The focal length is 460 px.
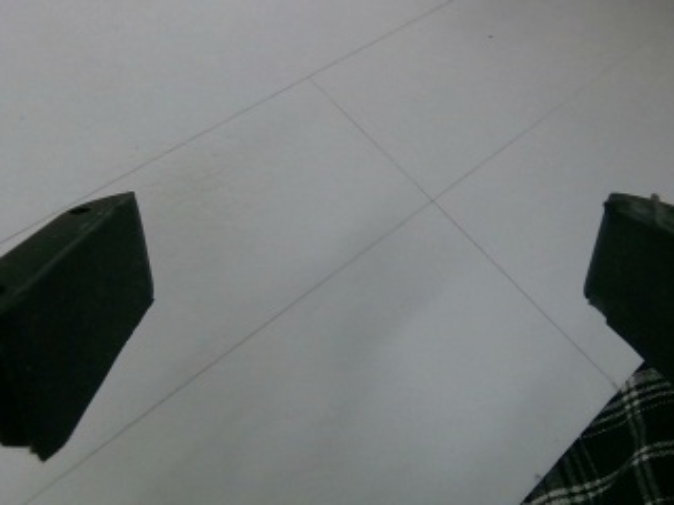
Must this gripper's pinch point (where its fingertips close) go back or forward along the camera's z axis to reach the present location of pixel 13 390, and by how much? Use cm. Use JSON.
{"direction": "back", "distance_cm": 4.9}

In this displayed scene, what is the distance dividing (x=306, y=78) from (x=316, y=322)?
0.424 ft

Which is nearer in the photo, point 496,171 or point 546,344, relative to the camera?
point 546,344

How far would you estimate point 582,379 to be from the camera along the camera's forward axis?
0.18 meters

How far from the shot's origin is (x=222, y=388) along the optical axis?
6.63 inches

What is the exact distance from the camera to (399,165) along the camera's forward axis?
217 mm

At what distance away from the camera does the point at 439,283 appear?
193 mm

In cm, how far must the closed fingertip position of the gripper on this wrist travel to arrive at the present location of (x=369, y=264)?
8.8

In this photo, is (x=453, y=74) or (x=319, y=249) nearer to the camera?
(x=319, y=249)

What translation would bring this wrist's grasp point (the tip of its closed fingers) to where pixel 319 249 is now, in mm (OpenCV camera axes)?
(-13, 3, 88)

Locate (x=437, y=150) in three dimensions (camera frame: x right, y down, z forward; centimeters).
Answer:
(4.9, -5.0, 22.3)

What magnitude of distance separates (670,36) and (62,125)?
1.124 ft

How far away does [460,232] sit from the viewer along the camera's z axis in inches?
8.05

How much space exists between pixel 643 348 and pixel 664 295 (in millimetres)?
10

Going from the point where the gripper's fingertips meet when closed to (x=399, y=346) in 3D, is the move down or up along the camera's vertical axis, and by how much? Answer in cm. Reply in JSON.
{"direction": "down", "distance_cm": 4.2}

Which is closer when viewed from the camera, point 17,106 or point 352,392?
point 352,392

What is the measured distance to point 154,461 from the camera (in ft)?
0.51

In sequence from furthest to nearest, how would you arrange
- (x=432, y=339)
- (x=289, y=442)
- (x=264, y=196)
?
(x=264, y=196) > (x=432, y=339) > (x=289, y=442)

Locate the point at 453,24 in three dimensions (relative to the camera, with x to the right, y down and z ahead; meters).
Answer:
(0.067, -0.132, 0.262)

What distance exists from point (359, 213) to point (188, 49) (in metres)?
0.13

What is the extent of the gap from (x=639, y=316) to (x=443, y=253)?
4.91 inches

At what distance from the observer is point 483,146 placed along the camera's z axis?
226mm

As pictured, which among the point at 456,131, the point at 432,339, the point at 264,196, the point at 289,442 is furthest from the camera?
the point at 456,131

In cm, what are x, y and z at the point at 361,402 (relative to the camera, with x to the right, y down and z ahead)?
(0.9, 5.6, 17.0)

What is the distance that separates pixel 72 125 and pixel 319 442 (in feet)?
0.59

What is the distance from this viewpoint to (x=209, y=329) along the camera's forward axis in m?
0.18

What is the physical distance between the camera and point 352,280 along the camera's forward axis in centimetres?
19.1
